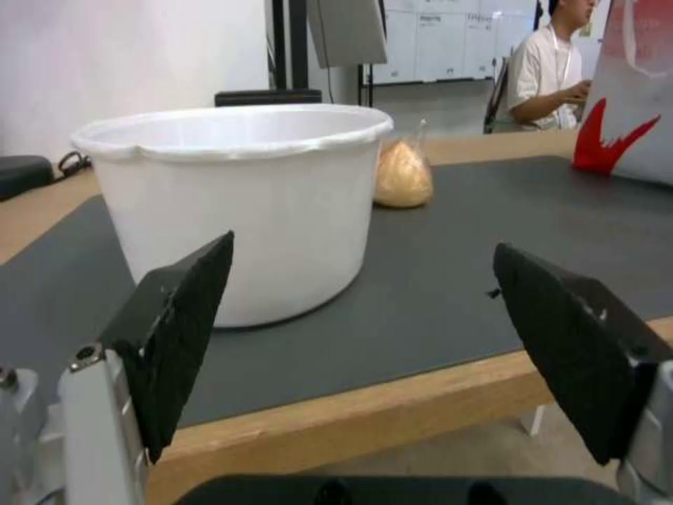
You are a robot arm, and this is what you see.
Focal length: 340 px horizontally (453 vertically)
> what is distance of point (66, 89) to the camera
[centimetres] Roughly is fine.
The depth is 67 cm.
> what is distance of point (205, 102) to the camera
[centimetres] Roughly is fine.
The depth is 73 cm.
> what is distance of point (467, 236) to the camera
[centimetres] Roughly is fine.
The depth is 35 cm.
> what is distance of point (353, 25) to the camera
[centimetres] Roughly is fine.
The depth is 177 cm.
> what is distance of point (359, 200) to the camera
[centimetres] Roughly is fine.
The depth is 24 cm.
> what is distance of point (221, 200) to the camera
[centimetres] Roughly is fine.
The depth is 19 cm.
